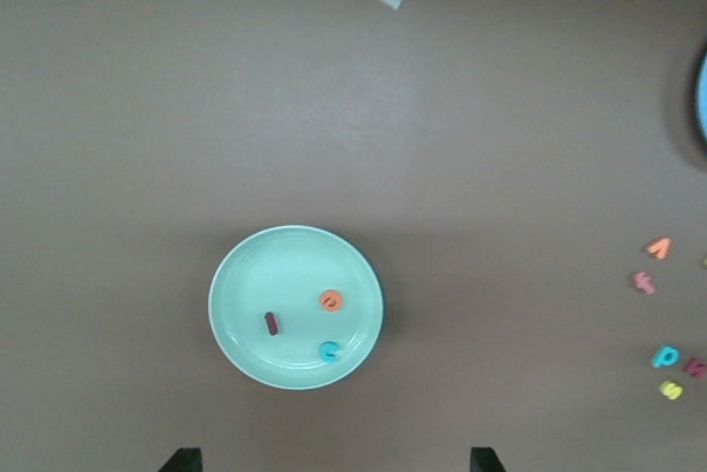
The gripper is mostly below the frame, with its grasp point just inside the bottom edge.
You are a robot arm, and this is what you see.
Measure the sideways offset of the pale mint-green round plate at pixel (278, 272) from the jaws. Left by 9.3 centimeters.
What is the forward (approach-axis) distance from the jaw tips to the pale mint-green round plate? 36.8 centimeters.
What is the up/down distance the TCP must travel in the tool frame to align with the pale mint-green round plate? Up by 4.6 centimeters.
